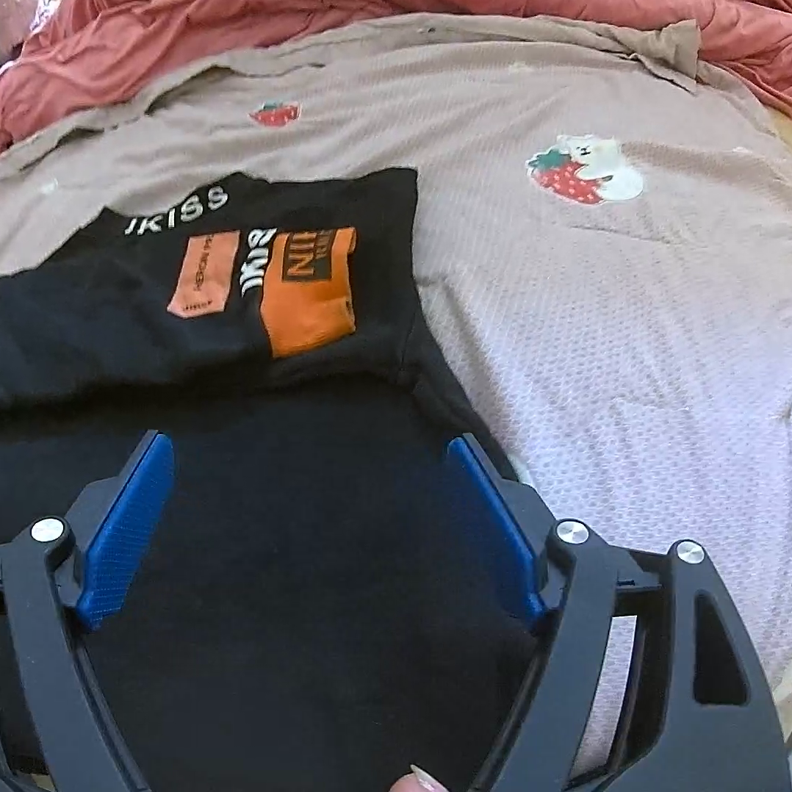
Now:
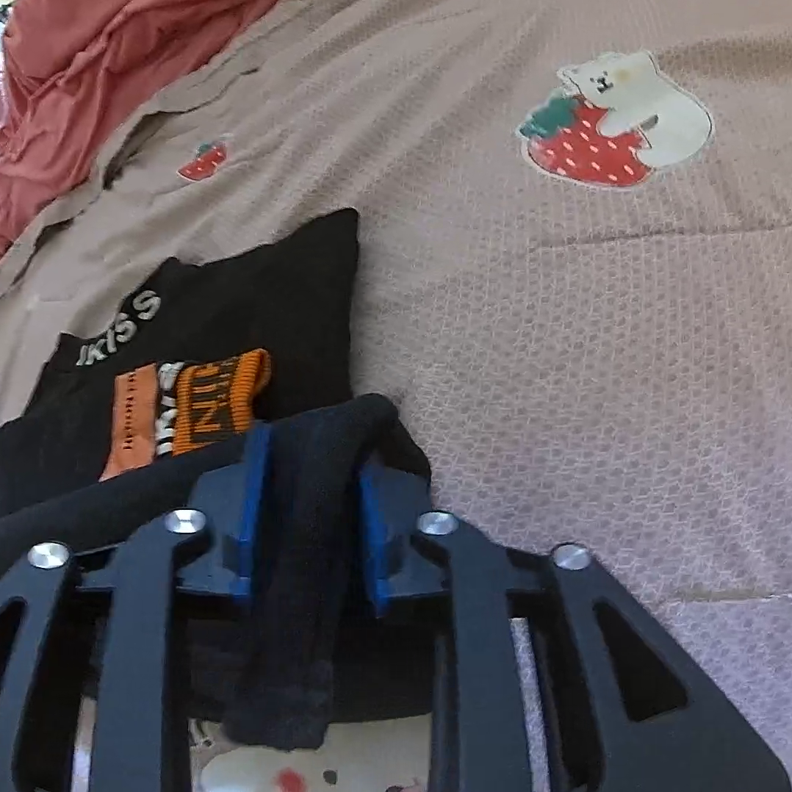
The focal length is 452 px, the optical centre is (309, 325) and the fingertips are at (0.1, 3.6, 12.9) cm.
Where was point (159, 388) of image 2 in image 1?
[243, 246]
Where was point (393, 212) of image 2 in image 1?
[437, 183]
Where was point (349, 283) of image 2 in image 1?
[413, 211]
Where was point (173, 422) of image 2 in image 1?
[264, 267]
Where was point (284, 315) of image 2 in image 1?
[365, 216]
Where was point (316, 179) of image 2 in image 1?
[378, 151]
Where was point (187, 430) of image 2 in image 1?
[279, 272]
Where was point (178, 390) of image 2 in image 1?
[273, 246]
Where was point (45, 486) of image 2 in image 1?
[79, 322]
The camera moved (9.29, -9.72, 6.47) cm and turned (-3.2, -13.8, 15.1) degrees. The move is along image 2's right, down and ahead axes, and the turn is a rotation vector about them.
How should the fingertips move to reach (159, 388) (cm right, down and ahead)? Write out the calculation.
In image 1: (243, 246)
Lens distortion: small
Corrected for the turn = (243, 246) rotated by (3.2, 13.8, -15.1) degrees = (329, 227)
Parallax in x = 329 - 159 = 170 px
Pixels from centre = 329 - 309 = 20 px
Depth = (focal length * move right - pixels from centre * move ahead) / parallax = (452 * 9.29 - 20 * 6.47) / 170 = (4199.08 - 129.4) / 170 = 4069.68 / 170 = 23.9 cm
Right of the camera ≈ -8.3 cm
Down from the camera ≈ 3.5 cm
From the fingertips = (right, down, depth) - fingertips = (-8.3, 3.5, 23.9) - (0.1, 3.6, 12.9) = (-8.4, -0.1, 11.0) cm
Would the fingertips close on that exact spot? no
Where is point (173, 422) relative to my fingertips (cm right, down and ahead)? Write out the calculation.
In image 1: (264, 267)
Lens distortion: small
Corrected for the turn = (264, 267) rotated by (3.2, 13.8, -15.1) degrees = (355, 241)
Parallax in x = 355 - 173 = 182 px
Pixels from centre = 355 - 309 = 46 px
Depth = (focal length * move right - pixels from centre * move ahead) / parallax = (452 * 9.29 - 46 * 6.47) / 182 = (4199.08 - 297.62) / 182 = 3901.46 / 182 = 21.4 cm
Right of the camera ≈ -6.7 cm
Down from the camera ≈ 4.9 cm
From the fingertips = (right, down, depth) - fingertips = (-6.7, 4.9, 21.4) - (0.1, 3.6, 12.9) = (-6.8, 1.3, 8.5) cm
Would the fingertips close on that exact spot? no
